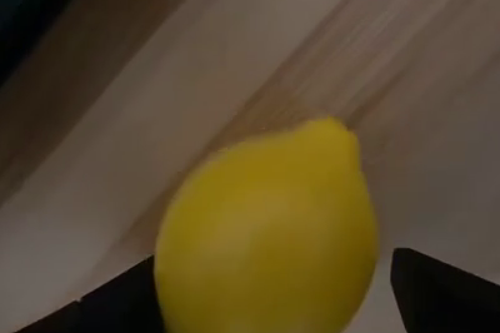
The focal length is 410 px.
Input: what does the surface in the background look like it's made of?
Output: it looks like wood, or something with a wood-grain finish.
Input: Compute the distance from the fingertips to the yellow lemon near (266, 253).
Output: 3.4 cm
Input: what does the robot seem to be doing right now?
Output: it seems to be picking up or placing a piece of fruit with its gripper.
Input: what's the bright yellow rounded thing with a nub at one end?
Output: a lemon
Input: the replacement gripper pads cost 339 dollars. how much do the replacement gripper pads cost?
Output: 339 dollars
